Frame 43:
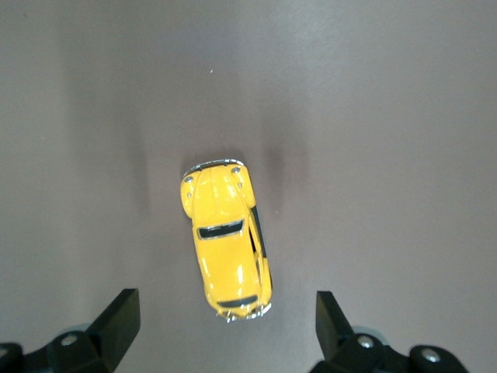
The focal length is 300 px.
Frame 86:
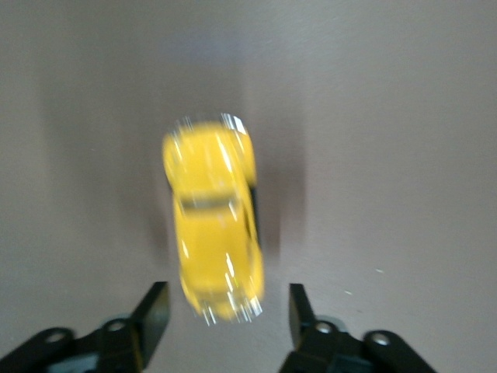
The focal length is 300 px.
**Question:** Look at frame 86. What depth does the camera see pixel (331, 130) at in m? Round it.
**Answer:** The camera is 0.17 metres from pixel (331, 130).

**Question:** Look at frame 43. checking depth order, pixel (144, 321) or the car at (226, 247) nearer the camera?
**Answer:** The car at (226, 247) is in front.

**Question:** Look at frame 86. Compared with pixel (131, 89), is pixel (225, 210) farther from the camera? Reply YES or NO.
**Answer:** NO.

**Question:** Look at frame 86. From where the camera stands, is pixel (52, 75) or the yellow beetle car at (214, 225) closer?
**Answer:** the yellow beetle car at (214, 225)

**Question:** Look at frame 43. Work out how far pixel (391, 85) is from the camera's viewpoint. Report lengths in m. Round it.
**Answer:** It's about 0.20 metres away.

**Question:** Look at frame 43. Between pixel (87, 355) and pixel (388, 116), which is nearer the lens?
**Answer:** Closer: pixel (87, 355)

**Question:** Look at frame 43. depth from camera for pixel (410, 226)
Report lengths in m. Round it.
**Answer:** Maybe 0.21 metres.

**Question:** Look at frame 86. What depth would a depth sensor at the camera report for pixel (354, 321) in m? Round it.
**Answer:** Maybe 0.19 metres.

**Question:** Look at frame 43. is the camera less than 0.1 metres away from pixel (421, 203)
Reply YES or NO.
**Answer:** NO.

